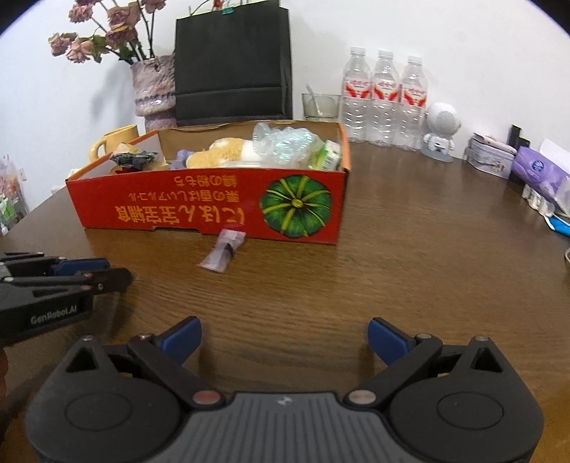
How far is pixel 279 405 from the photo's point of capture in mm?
53

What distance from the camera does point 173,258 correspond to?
0.740ft

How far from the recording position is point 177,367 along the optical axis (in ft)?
0.222

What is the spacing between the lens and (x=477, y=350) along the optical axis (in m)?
0.070

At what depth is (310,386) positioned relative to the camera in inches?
5.36

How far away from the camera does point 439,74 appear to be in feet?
1.403

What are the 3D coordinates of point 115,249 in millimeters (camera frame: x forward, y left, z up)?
(240, 181, 7)

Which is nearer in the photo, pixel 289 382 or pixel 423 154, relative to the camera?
pixel 289 382

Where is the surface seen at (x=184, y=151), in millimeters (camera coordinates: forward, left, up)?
(364, 157, 161)

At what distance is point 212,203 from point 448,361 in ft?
0.696

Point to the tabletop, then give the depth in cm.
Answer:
(409, 256), 22.4 cm

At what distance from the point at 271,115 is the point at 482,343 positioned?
53.1 centimetres

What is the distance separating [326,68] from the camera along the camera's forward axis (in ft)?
1.624

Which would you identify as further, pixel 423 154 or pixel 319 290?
pixel 423 154

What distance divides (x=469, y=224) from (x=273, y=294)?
262 mm

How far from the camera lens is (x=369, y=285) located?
0.649ft

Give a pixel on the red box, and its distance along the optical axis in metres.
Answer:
[213,206], 0.228 metres

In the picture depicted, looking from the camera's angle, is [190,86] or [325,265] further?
[190,86]

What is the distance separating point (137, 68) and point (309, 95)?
0.423 meters
